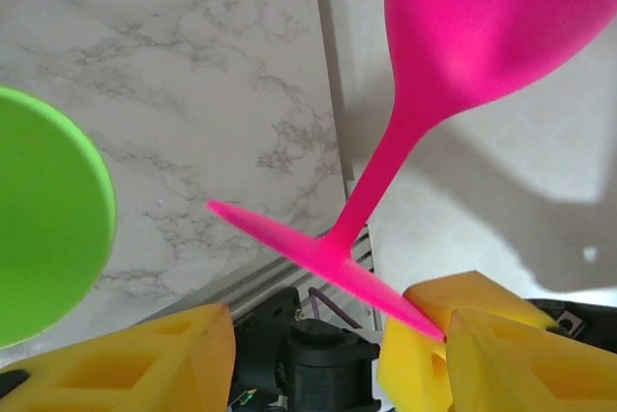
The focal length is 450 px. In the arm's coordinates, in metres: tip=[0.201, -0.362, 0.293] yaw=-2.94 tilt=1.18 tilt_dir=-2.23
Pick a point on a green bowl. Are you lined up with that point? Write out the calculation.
Green bowl: pixel (43, 185)
Going straight down, the gripper lands at: (28, 293)
Gap right in the image ≈ 0.003 m
Gap up in the image ≈ 0.038 m
Image right, in the arm's axes = (cos(yaw), sin(yaw)) = (cos(-2.94), sin(-2.94)) = (-0.980, -0.200)
Image up, in the arm's axes = (-sin(yaw), cos(yaw)) = (0.200, -0.980)
Move = gap right × image right + gap up × image up = 0.003 × (-0.980, -0.200) + 0.038 × (0.200, -0.980) = (0.005, -0.038) m
New position = tip + move = (0.201, -0.362) + (0.005, -0.038) = (0.206, -0.400) m
Length of the move = √(0.005² + (-0.038)²) = 0.038 m
Lined up (within 0.02 m)? 0.038 ≥ 0.02, so no
